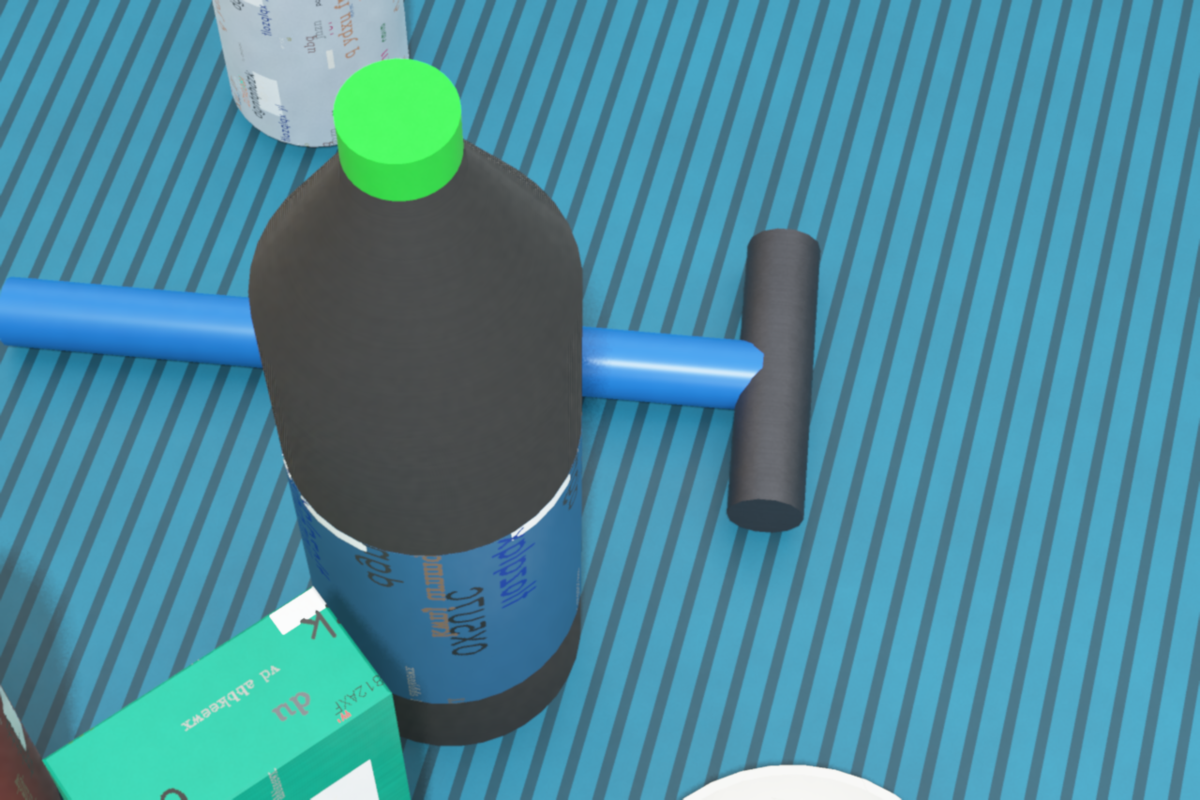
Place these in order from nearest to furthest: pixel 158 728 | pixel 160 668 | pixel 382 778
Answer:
pixel 158 728, pixel 382 778, pixel 160 668

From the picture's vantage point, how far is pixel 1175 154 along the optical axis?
3.124 feet

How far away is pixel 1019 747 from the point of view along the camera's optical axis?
0.839 meters

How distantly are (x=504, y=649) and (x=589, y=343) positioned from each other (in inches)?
5.82

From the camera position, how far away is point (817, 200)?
3.087 ft

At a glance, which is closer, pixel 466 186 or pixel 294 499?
pixel 466 186

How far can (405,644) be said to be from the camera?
76.0 cm

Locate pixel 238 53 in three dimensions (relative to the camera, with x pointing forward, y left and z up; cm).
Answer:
(90.7, 13.2, 12.7)

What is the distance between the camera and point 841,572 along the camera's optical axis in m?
0.868

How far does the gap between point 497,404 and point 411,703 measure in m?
0.201

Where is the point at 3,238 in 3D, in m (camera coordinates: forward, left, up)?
(0.930, 0.224, 0.061)

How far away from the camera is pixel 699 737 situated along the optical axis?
0.839 meters

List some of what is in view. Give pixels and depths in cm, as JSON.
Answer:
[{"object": "bottle", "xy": [430, 406], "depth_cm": 62.8}]

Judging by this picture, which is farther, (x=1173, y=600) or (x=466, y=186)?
(x=1173, y=600)

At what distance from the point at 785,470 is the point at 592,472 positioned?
7.2cm

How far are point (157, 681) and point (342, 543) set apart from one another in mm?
166

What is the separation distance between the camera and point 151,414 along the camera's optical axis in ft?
2.937

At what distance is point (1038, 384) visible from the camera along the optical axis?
0.904m
